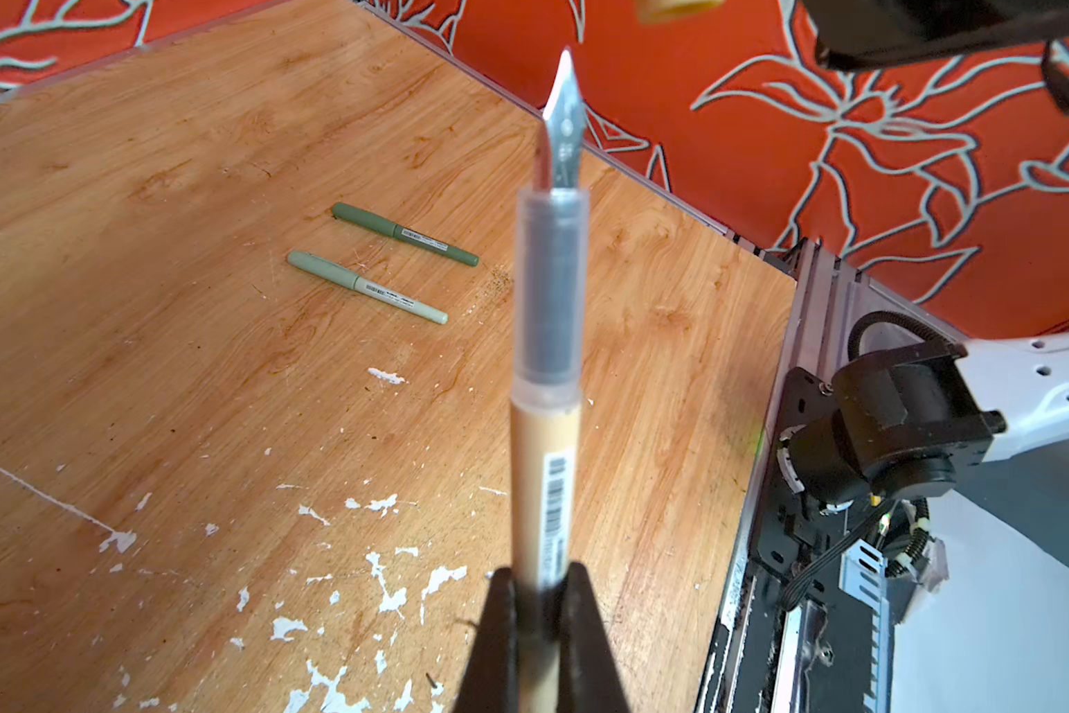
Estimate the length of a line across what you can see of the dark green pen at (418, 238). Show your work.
Actual span ≈ 14.1 cm
Edge pixels: (332, 207), (478, 260)
Apparent span = √((478 - 332)² + (260 - 207)²) = 155 px
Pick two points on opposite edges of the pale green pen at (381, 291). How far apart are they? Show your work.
Actual span ≈ 14.1 cm
Edge pixels: (289, 255), (447, 318)
Apparent span = √((447 - 289)² + (318 - 255)²) = 170 px
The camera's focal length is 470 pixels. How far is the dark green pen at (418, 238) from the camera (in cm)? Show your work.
Depth = focal length · actual span / apparent span = 470 · 14.1 / 155 = 42.8 cm
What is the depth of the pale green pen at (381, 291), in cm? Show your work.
Depth = focal length · actual span / apparent span = 470 · 14.1 / 170 = 39.0 cm
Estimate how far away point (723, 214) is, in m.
0.65
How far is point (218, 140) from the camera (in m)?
0.44
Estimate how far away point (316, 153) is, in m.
0.47
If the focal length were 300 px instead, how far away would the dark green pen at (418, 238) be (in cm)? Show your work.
Depth = focal length · actual span / apparent span = 300 · 14.1 / 155 = 27.3 cm
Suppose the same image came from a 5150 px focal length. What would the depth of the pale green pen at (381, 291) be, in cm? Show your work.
Depth = focal length · actual span / apparent span = 5150 · 14.1 / 170 = 427.1 cm
